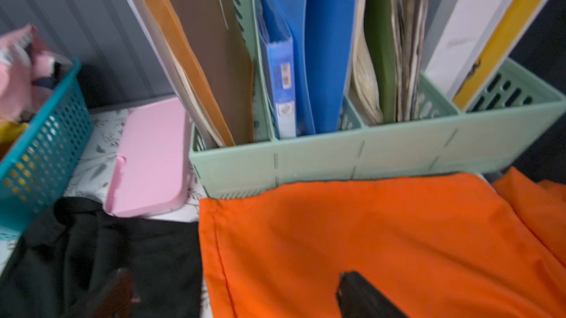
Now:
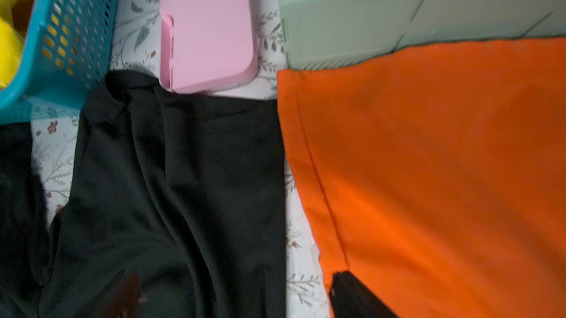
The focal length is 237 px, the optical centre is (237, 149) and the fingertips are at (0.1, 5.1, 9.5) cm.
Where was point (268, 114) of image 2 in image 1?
[190, 234]
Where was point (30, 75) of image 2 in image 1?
out of view
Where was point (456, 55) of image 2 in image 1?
[314, 190]
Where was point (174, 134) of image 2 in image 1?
[105, 254]
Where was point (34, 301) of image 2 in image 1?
out of view
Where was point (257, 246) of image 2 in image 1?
out of view
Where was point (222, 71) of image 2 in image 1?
[156, 199]
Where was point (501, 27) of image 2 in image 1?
[333, 174]
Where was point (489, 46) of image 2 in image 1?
[332, 185]
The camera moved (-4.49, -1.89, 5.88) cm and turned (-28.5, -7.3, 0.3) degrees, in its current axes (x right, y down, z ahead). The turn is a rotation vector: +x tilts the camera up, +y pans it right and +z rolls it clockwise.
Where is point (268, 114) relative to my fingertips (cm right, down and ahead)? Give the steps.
Same point in image 1: (190, 234)
Lens distortion: small
Corrected for the turn = (190, 234) rotated by (28.5, 7.3, -0.3) degrees = (223, 112)
Parallax in x = 223 - 268 = -45 px
Pixels from centre = 223 - 237 = -14 px
Depth = (focal length · move right - pixels from centre · move ahead) / parallax = (237 · (-4.49) - (-14) · 5.88) / (-45) = (-1064.13 - (-82.32)) / (-45) = -981.81 / (-45) = 21.8 cm
Right of the camera ≈ 2.8 cm
Down from the camera ≈ -2.9 cm
From the fingertips = (right, down, depth) - fingertips = (2.8, -2.9, 21.8) - (0.1, 5.1, 9.5) = (2.7, -8.0, 12.3) cm
Between the fingers? no
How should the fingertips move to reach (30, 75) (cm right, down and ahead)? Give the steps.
Same point in image 1: out of view, so can't triangulate
Estimated depth ≈ 17.7 cm
Right of the camera ≈ -15.5 cm
Down from the camera ≈ -5.1 cm
From the fingertips = (right, down, depth) - fingertips = (-15.5, -5.1, 17.7) - (0.1, 5.1, 9.5) = (-15.6, -10.2, 8.2) cm
Between the fingers? no
